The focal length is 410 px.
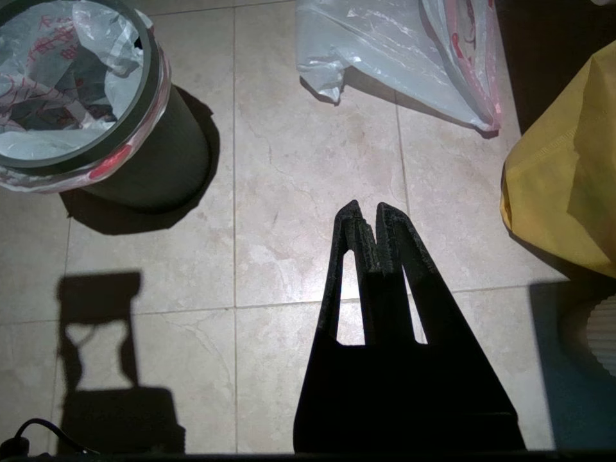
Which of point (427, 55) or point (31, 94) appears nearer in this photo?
point (31, 94)

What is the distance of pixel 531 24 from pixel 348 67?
35.9cm

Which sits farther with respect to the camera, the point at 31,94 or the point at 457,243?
the point at 457,243

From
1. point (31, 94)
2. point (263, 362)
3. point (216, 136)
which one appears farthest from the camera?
point (216, 136)

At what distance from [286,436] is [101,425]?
1.004 feet

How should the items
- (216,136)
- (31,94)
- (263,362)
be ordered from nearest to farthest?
(31,94), (263,362), (216,136)

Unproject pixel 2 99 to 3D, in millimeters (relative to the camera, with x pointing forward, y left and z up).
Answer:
(560, 391, 169)

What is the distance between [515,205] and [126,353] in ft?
2.247

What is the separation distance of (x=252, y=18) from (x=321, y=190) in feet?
1.278

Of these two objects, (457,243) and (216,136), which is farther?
(216,136)

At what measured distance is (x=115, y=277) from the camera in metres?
0.749

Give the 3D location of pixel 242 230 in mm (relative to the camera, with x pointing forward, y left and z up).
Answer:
(736, 114, 1)

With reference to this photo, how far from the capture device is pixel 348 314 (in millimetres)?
670

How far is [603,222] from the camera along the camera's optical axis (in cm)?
50.0

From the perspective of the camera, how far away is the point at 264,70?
0.803 meters

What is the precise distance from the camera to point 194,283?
0.726m

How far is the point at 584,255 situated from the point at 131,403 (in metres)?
0.734

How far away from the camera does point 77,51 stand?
0.575 m

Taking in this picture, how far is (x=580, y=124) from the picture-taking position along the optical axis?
0.474m

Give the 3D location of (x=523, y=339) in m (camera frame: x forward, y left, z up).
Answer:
(0.630, -0.344, -0.173)

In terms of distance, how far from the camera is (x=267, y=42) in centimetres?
81.4

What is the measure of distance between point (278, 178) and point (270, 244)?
0.121m

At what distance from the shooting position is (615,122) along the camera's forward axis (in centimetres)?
42.4
